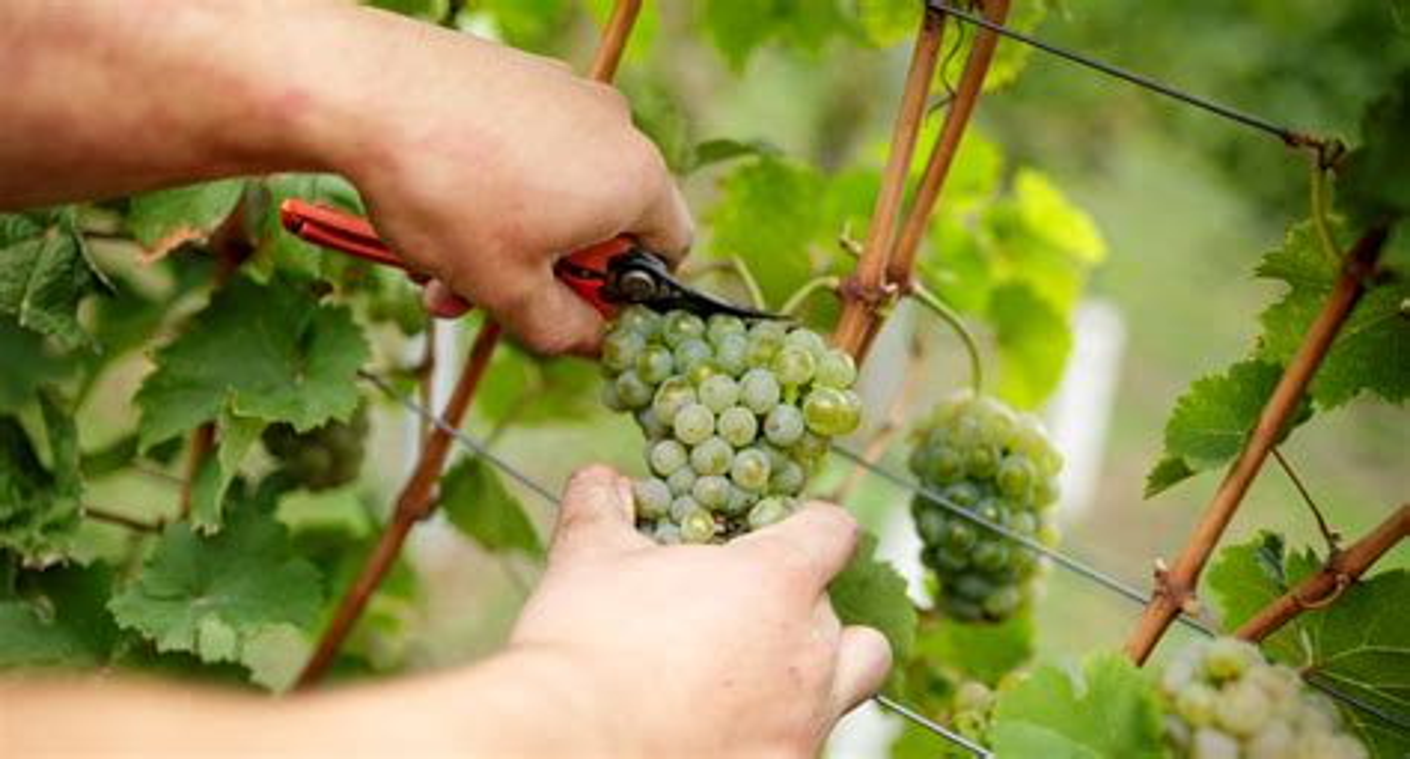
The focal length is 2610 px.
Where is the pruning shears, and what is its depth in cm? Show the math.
Pixel: (578, 272)
Opposite edges: (281, 218), (768, 314)
Apparent size = sqrt((768 - 281)^2 + (314 - 218)^2) = 496 px
Real size: about 19.6 cm
Depth = focal length * real size / apparent size = 2610 * 19.6 / 496 = 103.1 cm
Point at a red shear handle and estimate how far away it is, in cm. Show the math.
Pixel: (382, 254)
Opposite edges: (281, 221), (605, 275)
Apparent size = sqrt((605 - 281)^2 + (275 - 221)^2) = 328 px
Real size: about 13.3 cm
Depth = focal length * real size / apparent size = 2610 * 13.3 / 328 = 105.8 cm
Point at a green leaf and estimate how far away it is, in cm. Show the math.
Pixel: (257, 364)
Opposite edges: (138, 394), (361, 337)
Apparent size = sqrt((361 - 138)^2 + (394 - 337)^2) = 230 px
Real size: about 10.4 cm
Depth = focal length * real size / apparent size = 2610 * 10.4 / 230 = 118.0 cm
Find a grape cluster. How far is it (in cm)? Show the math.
Pixel: (724, 418)
Opposite edges: (605, 385), (852, 430)
Apparent size = sqrt((852 - 605)^2 + (430 - 385)^2) = 251 px
Real size: about 9.5 cm
Depth = focal length * real size / apparent size = 2610 * 9.5 / 251 = 98.8 cm
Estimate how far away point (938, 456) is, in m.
1.226
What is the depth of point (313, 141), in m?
0.990
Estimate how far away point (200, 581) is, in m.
1.165
